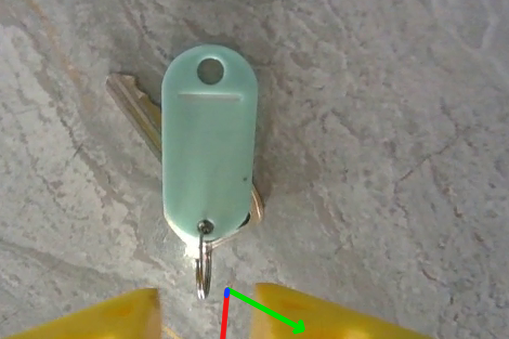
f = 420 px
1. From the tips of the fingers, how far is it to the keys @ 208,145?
3.6 centimetres
